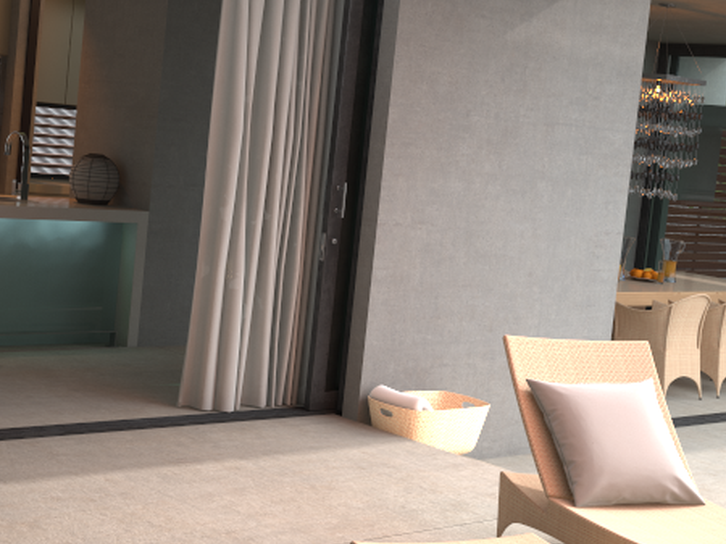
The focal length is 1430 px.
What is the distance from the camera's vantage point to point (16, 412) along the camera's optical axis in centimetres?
709

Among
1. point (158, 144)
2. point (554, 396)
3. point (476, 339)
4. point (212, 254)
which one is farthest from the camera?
point (158, 144)

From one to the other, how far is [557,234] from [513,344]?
3125mm

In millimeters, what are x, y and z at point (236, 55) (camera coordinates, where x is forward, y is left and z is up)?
(7416, 663, 1131)

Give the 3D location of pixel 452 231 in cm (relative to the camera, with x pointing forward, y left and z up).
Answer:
(814, -51, 23)

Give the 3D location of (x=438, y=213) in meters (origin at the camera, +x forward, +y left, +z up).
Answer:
(8.04, -0.42, 0.33)

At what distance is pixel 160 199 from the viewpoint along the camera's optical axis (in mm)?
9354

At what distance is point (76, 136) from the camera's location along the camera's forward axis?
9964 millimetres

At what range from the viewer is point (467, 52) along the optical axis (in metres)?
8.02

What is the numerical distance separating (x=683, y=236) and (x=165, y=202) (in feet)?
30.0

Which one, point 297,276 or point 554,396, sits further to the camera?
point 297,276

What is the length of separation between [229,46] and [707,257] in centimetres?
1045

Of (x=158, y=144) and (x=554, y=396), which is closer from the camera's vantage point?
(x=554, y=396)

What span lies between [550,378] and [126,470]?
1.92m

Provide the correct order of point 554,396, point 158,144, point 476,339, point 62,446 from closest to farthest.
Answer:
point 554,396, point 62,446, point 476,339, point 158,144

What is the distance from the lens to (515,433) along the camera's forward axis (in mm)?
8779

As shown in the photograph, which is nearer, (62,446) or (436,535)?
(436,535)

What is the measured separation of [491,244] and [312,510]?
113 inches

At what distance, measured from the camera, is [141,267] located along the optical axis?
9.32 m

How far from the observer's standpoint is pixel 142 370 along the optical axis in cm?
857

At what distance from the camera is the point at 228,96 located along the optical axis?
7.46 metres

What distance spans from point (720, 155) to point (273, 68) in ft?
33.3

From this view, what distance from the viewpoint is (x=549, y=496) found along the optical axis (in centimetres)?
541
